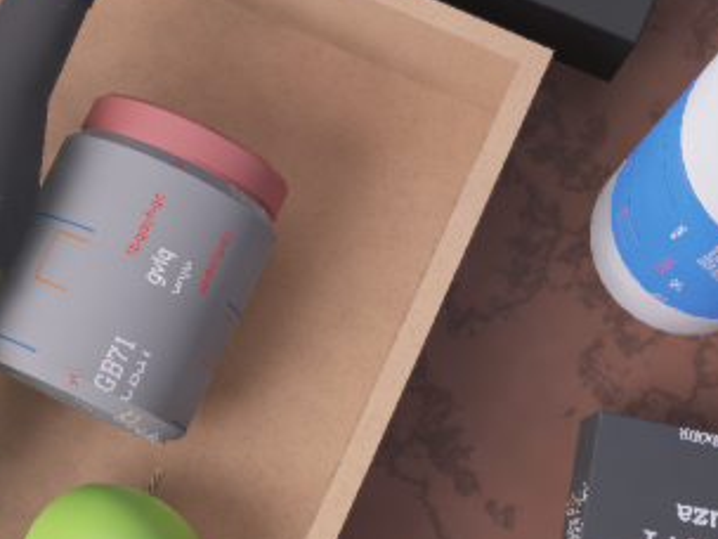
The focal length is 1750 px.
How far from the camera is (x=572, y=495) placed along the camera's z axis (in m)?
0.673

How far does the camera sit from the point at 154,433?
614 millimetres

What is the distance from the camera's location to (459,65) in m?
0.664

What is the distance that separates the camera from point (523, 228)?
70.1 cm

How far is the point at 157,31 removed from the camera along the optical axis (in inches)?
27.68
